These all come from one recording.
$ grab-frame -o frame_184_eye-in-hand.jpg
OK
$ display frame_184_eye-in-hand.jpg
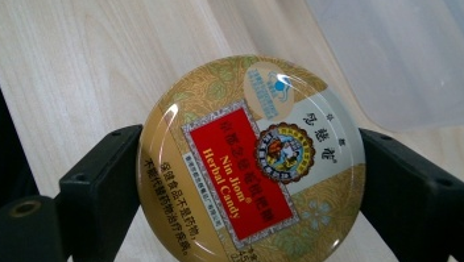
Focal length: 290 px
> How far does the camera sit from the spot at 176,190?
7.4 centimeters.
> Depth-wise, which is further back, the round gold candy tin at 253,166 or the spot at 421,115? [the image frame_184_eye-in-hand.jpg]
The spot at 421,115.
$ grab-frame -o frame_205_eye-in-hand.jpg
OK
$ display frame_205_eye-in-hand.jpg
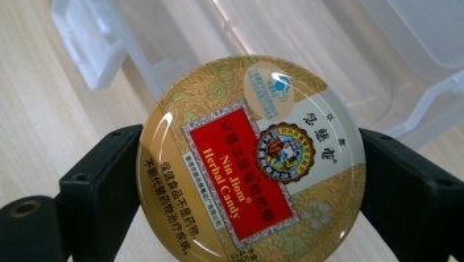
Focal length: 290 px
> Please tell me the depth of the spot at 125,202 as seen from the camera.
7.6 centimeters.
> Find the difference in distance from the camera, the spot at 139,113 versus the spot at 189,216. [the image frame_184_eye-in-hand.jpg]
10.6 centimeters.
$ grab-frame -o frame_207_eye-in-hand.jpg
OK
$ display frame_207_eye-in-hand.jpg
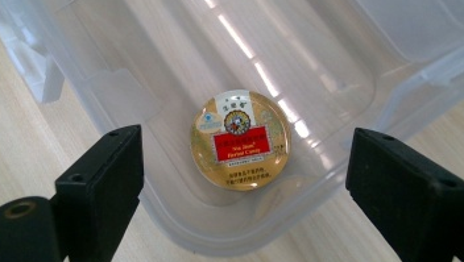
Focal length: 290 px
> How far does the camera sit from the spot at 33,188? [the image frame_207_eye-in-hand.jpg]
21.0 centimeters.
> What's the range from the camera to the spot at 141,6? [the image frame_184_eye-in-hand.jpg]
18.8 centimeters.
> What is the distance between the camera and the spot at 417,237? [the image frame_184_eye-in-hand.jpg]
6.8 centimeters.
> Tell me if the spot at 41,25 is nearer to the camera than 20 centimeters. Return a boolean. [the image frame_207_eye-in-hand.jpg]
True
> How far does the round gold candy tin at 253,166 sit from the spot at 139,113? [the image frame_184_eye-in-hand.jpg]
12.5 centimeters.
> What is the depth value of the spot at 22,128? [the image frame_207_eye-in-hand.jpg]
21.5 centimeters.
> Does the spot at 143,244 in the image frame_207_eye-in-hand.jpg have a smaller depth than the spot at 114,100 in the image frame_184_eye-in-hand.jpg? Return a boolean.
False
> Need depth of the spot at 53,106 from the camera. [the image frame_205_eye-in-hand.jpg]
22.9 centimeters.
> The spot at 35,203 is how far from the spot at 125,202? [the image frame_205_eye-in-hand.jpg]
2.2 centimeters.
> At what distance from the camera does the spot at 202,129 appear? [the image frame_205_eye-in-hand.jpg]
7.4 centimeters.
